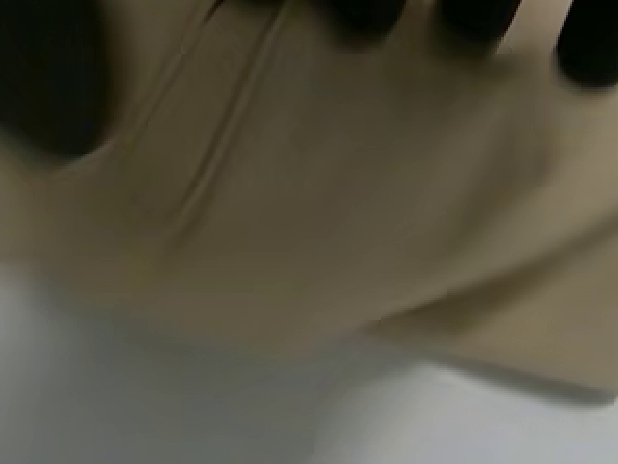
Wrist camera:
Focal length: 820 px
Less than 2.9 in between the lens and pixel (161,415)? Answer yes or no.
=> No
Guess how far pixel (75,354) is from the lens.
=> 6.5 in
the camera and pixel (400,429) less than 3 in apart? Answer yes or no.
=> No
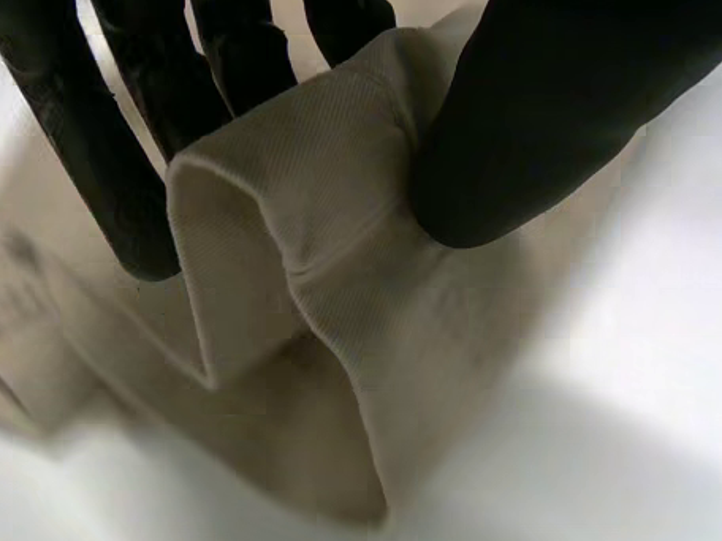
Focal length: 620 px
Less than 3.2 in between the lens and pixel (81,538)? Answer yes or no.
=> No
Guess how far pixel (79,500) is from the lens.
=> 7.2 in
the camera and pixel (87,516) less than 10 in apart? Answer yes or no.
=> Yes
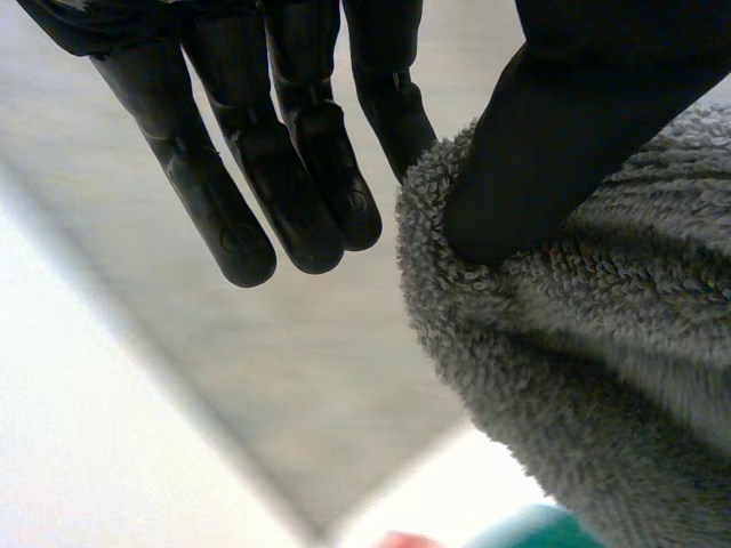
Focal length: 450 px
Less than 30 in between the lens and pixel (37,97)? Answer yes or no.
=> Yes
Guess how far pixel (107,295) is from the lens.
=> 21.3 in
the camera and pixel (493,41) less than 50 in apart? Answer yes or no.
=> Yes
